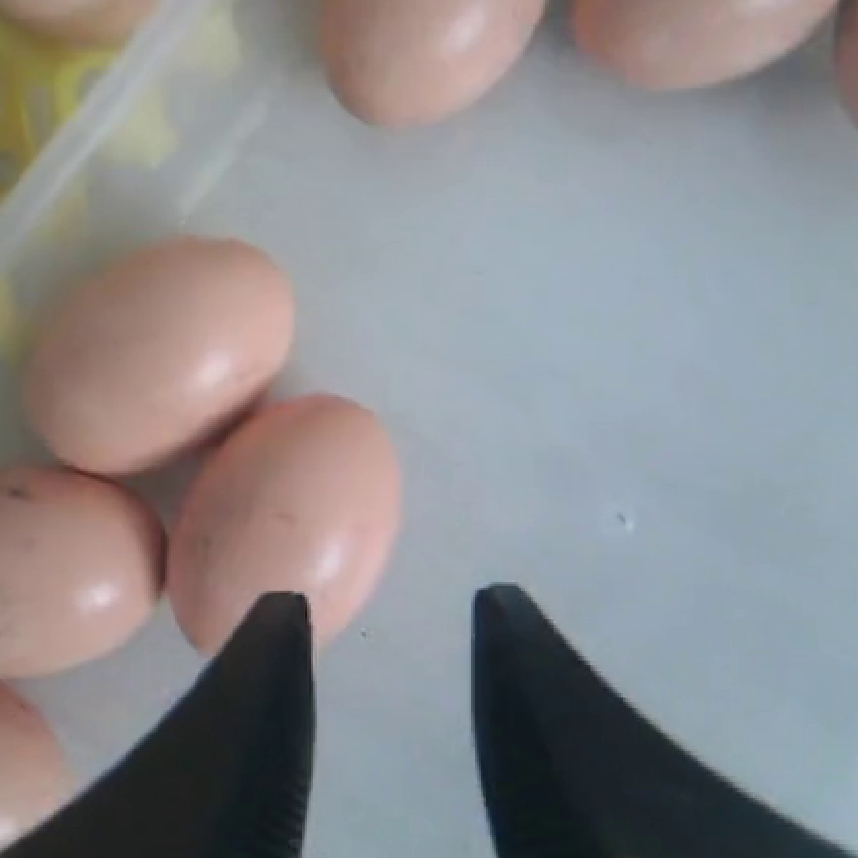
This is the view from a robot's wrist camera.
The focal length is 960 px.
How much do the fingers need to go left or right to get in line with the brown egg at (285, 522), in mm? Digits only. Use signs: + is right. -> -18
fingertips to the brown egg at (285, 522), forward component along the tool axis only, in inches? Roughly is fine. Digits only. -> 2
